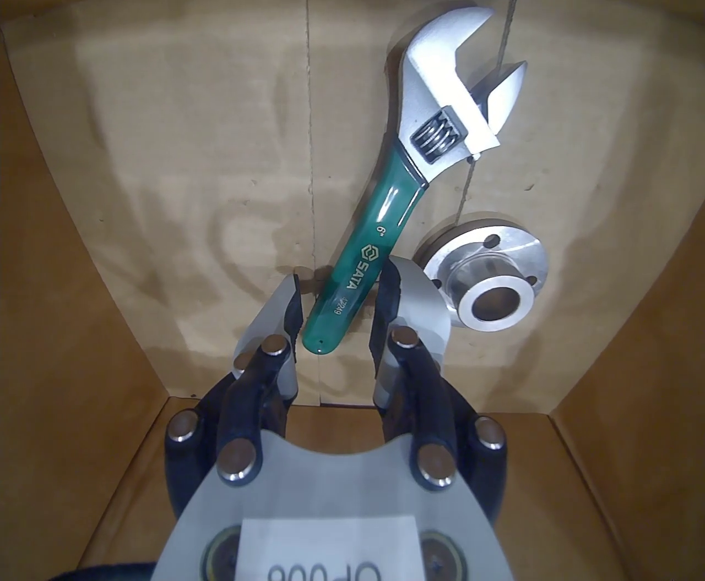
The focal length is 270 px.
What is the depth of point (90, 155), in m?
0.104
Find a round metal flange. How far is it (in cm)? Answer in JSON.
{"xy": [488, 269], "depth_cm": 10.5}
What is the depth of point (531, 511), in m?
0.143
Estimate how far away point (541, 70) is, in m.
0.079
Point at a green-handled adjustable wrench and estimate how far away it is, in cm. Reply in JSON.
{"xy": [449, 124], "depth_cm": 8.5}
